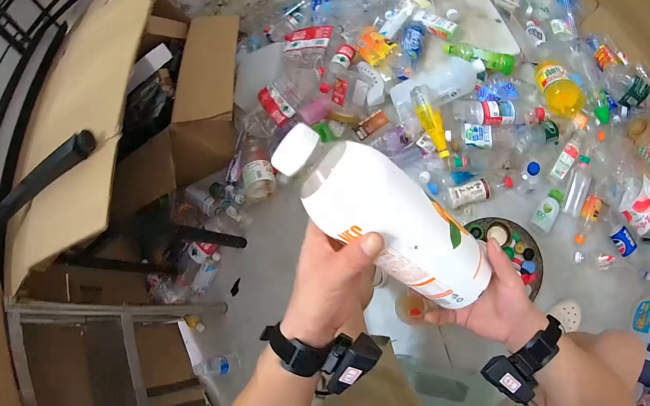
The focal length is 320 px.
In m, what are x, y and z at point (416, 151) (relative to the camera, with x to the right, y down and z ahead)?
(0.254, -0.148, 0.881)

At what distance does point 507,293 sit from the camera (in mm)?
289

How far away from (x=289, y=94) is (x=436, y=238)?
854 millimetres

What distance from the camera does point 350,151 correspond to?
24.2 centimetres

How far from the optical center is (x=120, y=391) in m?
0.579

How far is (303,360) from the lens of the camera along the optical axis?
268mm

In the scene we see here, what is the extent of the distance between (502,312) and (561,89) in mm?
763

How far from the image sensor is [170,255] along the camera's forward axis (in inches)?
42.44

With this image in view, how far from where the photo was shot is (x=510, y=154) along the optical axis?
0.748 m

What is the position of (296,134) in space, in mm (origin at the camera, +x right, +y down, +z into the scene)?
(-23, -54, 248)

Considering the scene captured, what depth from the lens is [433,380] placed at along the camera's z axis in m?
0.758

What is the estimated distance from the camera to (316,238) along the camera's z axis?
0.283 meters

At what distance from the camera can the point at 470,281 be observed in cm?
28.7

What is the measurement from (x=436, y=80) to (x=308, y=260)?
75.3cm

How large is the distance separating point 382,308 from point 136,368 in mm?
699

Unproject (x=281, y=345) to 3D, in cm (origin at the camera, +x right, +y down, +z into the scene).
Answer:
(-4.3, 12.9, 27.5)

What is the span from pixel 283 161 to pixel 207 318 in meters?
0.996

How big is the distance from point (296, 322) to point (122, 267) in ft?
3.721
